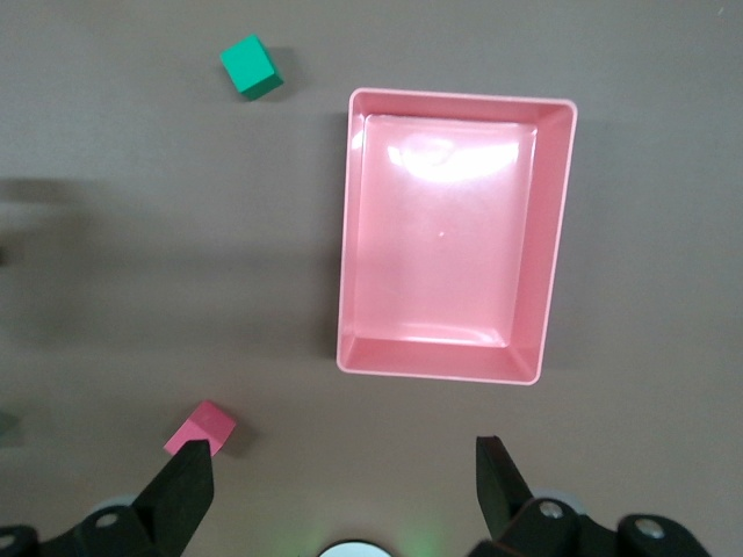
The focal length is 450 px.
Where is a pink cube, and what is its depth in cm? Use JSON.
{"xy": [210, 424], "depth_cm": 62.6}
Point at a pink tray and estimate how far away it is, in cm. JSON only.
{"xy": [457, 176], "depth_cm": 58.7}
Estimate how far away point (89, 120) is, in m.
0.588
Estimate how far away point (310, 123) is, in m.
0.580
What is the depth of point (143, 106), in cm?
58.3
